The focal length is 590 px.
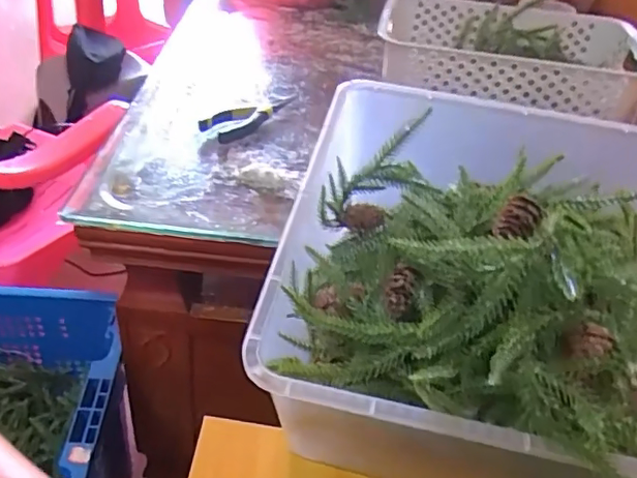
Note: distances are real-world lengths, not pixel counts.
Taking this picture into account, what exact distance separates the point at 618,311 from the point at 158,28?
2076 mm

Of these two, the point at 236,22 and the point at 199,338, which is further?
the point at 236,22

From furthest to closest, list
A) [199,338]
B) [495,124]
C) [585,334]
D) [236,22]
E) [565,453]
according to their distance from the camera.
[236,22] > [199,338] > [495,124] > [585,334] > [565,453]

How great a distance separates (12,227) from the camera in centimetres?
102.0

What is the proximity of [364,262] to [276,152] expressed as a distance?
31.2cm

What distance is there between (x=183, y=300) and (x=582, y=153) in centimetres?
42.5

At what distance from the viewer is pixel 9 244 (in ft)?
3.359

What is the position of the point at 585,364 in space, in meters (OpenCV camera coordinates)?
(0.132, 0.063, 0.305)

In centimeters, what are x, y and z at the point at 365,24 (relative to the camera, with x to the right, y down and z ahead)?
(8.3, -40.0, 114.3)

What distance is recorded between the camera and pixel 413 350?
34.2 centimetres

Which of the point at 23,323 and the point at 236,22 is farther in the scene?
the point at 236,22

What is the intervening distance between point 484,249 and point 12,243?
95.1cm

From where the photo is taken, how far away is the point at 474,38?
2.846 feet

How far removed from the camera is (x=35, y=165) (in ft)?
2.365

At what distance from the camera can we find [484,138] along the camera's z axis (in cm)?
52.7

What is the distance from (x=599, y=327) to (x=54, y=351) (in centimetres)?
78.1

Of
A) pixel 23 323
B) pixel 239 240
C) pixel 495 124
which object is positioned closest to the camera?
pixel 495 124

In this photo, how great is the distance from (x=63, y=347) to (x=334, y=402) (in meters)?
0.691

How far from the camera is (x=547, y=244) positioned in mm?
329

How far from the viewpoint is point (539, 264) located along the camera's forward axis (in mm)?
330

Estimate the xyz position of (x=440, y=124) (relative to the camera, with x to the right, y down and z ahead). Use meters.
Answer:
(0.101, -0.096, 0.520)

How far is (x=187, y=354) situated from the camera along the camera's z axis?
0.695 metres
